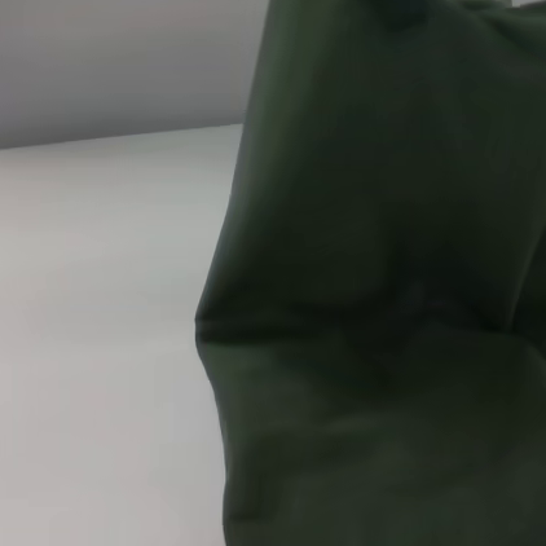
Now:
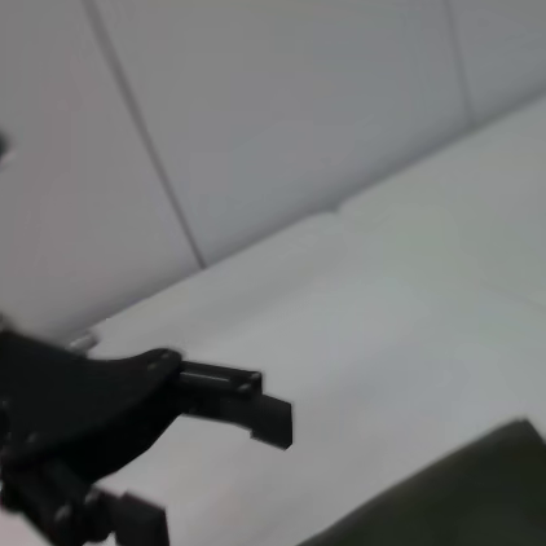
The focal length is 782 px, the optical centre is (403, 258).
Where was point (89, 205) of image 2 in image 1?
[227, 13]
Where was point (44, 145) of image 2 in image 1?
out of view
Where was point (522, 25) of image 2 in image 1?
out of view
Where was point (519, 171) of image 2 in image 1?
out of view
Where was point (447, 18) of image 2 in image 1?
out of view
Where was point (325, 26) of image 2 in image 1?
out of view
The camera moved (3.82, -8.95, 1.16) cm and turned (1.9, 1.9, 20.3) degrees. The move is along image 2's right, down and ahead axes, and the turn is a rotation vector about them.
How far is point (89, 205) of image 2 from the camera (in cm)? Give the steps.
Same point in image 1: (227, 13)
Lens distortion: small
Without the rotation = (227, 13) rotated by (-1.9, -1.9, -20.3) degrees = (132, 119)
Shift in y = 119 - 205 = -86 px
Pixels from centre = 119 - 258 = -139 px
Depth = (focal length · move down - pixels from centre · move ahead) / shift = (782 · (-8.95) - (-139) · 1.16) / (-86) = (-6998.9 - (-161.24)) / (-86) = -6837.66 / (-86) = 79.5 cm
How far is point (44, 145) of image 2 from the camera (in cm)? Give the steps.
Same point in image 1: out of view, so can't triangulate
Depth ≈ 76.6 cm
